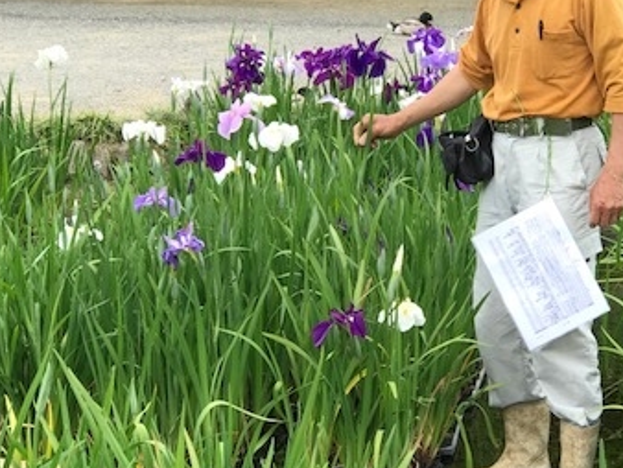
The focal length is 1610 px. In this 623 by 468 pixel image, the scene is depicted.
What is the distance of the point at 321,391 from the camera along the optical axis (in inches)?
110

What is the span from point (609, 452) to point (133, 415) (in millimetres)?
1161

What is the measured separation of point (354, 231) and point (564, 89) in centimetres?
52

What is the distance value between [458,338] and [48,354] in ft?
2.51

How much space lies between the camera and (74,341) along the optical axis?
2893mm

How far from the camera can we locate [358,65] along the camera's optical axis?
4.10 meters

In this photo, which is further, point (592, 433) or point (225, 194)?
point (225, 194)

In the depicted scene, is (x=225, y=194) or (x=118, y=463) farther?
(x=225, y=194)

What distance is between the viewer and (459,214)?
3385 mm

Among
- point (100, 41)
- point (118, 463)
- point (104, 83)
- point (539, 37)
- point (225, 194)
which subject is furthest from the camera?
point (100, 41)

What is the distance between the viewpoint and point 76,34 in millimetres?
9207

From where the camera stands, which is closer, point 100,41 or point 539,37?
point 539,37

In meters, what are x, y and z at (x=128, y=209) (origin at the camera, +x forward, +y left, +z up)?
(3.27, 0.37, 0.05)

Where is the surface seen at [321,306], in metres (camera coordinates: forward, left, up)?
(2.89, -0.02, -0.13)

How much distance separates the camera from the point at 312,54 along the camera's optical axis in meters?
4.24

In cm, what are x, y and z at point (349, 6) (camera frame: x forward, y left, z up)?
(1087, -25, 154)

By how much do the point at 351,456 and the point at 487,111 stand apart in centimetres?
71

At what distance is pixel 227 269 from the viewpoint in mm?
3019

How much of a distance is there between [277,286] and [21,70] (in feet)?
15.7

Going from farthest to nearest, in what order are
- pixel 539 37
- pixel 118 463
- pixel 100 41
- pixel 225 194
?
pixel 100 41 > pixel 225 194 > pixel 539 37 > pixel 118 463

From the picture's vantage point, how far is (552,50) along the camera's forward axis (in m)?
2.81

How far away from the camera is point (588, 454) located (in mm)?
2882

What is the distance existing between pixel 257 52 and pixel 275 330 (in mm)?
1483
